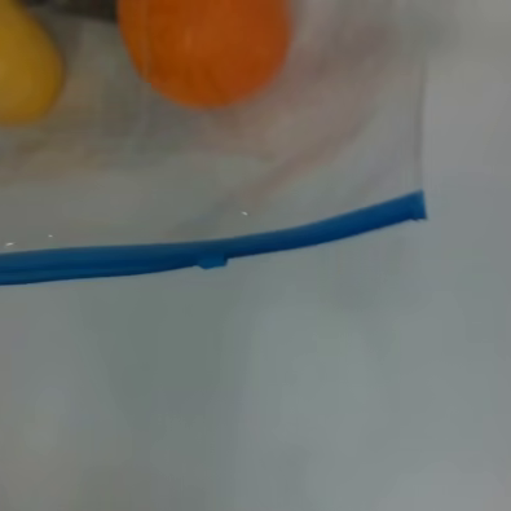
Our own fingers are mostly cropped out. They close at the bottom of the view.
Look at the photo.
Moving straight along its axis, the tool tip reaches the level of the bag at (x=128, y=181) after 30.6 centimetres.
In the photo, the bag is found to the left of the gripper.
